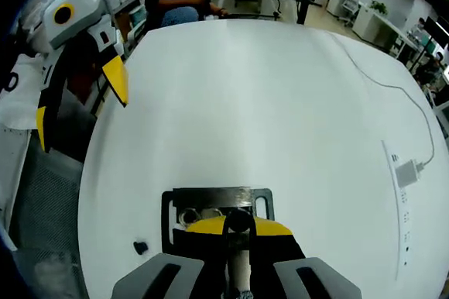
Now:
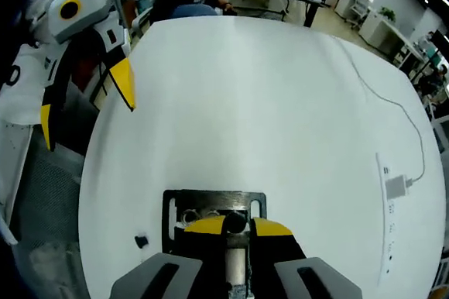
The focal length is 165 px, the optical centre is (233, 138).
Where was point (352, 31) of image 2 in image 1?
[346, 28]
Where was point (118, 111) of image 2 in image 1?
[116, 116]
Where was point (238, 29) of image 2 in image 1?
[231, 30]
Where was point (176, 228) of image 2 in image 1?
[175, 231]
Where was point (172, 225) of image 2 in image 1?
[171, 227]
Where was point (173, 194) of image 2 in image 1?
[172, 195]
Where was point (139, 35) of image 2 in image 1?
[135, 46]
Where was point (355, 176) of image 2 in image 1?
[363, 166]
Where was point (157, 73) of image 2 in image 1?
[154, 77]
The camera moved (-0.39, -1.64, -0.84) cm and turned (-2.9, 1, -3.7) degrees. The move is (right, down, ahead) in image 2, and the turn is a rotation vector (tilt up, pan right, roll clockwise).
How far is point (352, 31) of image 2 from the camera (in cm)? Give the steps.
In image 1: (346, 28)
Lens distortion: too large to triangulate
Depth by eye ≈ 219.3 cm
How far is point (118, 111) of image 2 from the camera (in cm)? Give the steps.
In image 1: (116, 116)
Lens distortion: too large to triangulate
Depth by eye ≈ 24.9 cm
